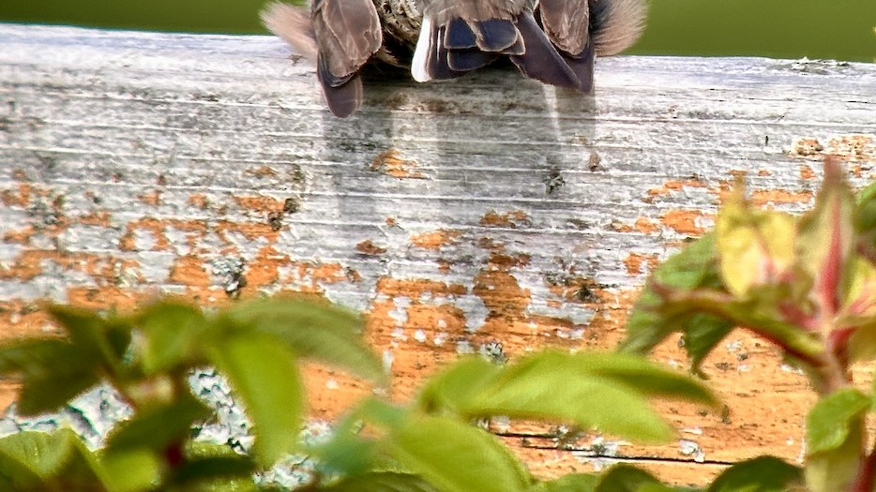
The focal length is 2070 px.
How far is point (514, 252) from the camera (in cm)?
60.9
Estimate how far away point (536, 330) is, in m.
0.604
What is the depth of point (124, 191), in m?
0.617
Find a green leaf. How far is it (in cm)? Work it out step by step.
Pixel: (583, 392)
Edges: (463, 395), (709, 396)
Apparent size = sqrt((709 - 463)^2 + (396 - 395)^2) = 246 px
True size ≈ 5.0 cm
Depth = focal length * true size / apparent size = 2070 * 5.0 / 246 = 42.1 cm
